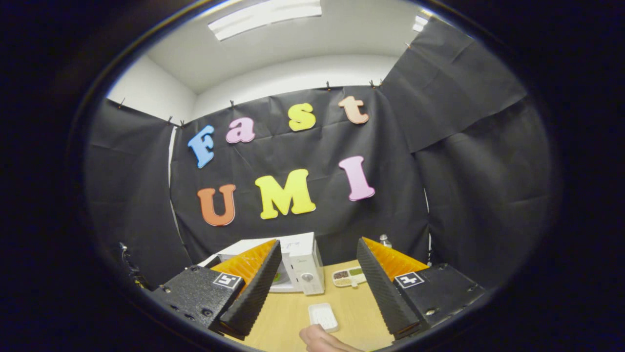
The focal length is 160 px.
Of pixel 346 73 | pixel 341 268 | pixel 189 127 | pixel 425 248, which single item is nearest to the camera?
pixel 341 268

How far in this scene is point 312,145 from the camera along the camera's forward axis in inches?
38.88

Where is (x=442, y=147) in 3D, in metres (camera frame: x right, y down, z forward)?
(0.704, -0.194, 0.628)

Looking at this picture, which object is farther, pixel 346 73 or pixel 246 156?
pixel 346 73

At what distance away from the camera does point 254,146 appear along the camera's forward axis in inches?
38.89

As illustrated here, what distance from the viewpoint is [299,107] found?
40.80 inches

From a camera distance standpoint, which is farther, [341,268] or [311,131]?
[311,131]

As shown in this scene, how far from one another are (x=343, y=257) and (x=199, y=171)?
1202mm

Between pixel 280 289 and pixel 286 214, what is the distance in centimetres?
50.8

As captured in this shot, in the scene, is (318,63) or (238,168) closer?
(238,168)

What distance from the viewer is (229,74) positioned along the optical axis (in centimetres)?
140.6

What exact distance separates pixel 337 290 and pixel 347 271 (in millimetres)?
165

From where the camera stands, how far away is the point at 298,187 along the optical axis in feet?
3.058

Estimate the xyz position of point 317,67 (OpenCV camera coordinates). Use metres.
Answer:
(0.029, -1.409, 1.322)

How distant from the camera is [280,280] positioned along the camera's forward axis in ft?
1.824

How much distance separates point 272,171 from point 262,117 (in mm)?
479

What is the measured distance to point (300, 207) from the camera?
2.988 feet

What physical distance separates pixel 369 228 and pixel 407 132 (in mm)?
775

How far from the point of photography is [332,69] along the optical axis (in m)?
1.301

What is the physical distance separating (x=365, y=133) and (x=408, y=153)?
345 millimetres

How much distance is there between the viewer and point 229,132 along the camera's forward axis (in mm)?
988

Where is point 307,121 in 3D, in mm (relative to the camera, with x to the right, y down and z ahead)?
(-53, -449, 1017)

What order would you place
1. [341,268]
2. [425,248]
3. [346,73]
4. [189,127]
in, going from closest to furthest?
[341,268] < [425,248] < [189,127] < [346,73]
